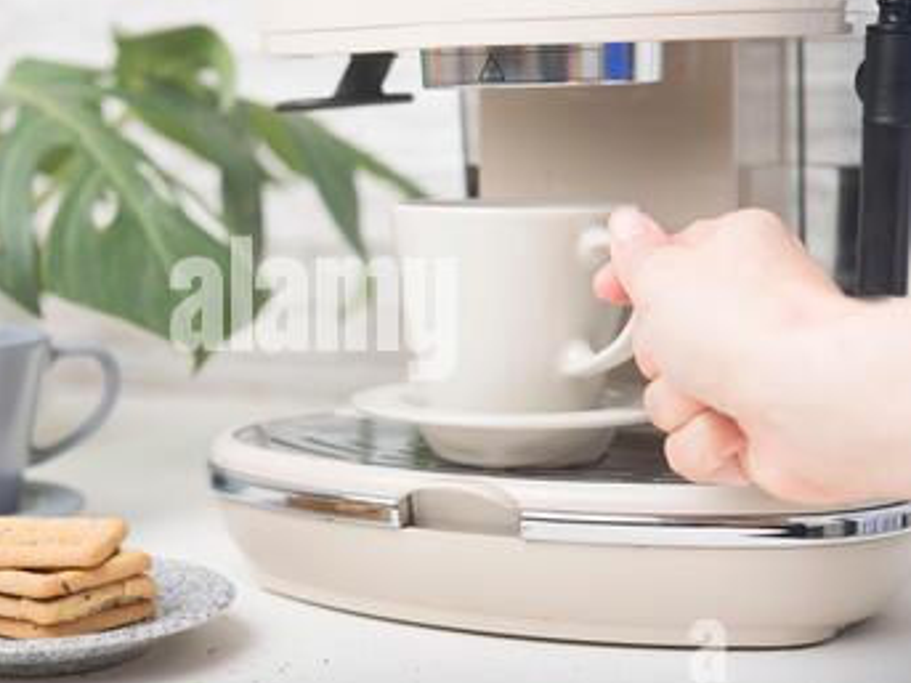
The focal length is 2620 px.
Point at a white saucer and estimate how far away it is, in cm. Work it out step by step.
Location: (505, 429)
Edges: (354, 405), (646, 421)
Size in pixels = √((646 − 354)² + (421 − 405)²) = 292 px
Physical size ≈ 11.5 cm
Distance = focal length × physical size ÷ size in pixels = 2620 × 11.5 ÷ 292 = 103.2 cm
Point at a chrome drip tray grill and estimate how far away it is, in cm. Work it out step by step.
Location: (418, 458)
Edges: (237, 437), (683, 485)
Size in pixels = √((683 − 237)² + (485 − 437)²) = 449 px
Physical size ≈ 18.5 cm
Distance = focal length × physical size ÷ size in pixels = 2620 × 18.5 ÷ 449 = 108.0 cm
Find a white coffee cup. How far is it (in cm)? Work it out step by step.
Location: (508, 306)
Edges: (407, 203), (601, 399)
Size in pixels = √((601 − 407)² + (399 − 203)²) = 276 px
Physical size ≈ 10.7 cm
Distance = focal length × physical size ÷ size in pixels = 2620 × 10.7 ÷ 276 = 101.6 cm
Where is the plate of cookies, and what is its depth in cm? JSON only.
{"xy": [30, 596], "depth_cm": 96.9}
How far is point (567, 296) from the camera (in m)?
1.014
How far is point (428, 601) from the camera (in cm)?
102.0
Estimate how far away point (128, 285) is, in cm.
122.3
